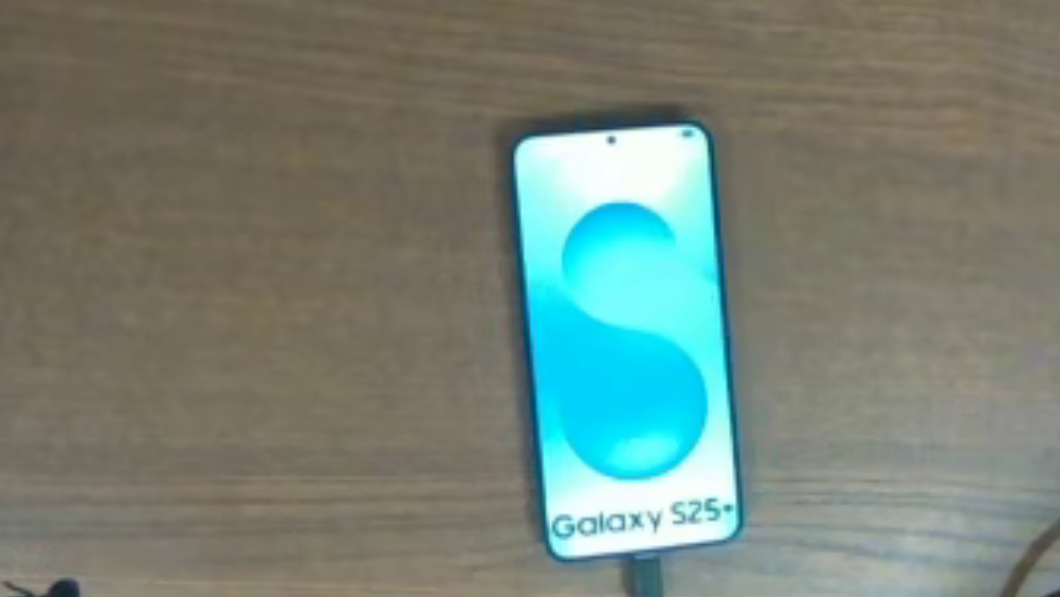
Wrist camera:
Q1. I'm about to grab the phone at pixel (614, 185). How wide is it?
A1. About 3.0 inches

